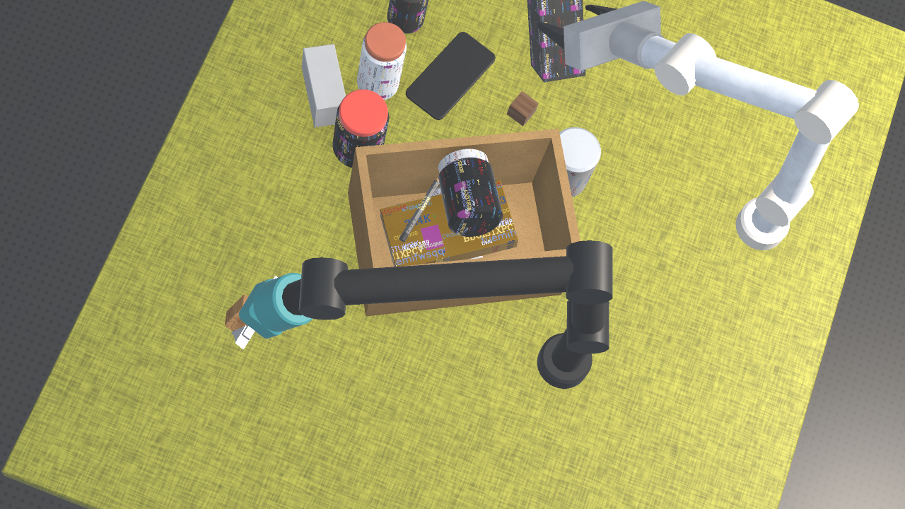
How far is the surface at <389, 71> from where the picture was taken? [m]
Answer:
2.4 m
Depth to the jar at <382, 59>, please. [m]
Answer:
2.4 m
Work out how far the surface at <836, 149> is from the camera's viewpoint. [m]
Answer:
2.6 m
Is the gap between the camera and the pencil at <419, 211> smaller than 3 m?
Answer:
Yep
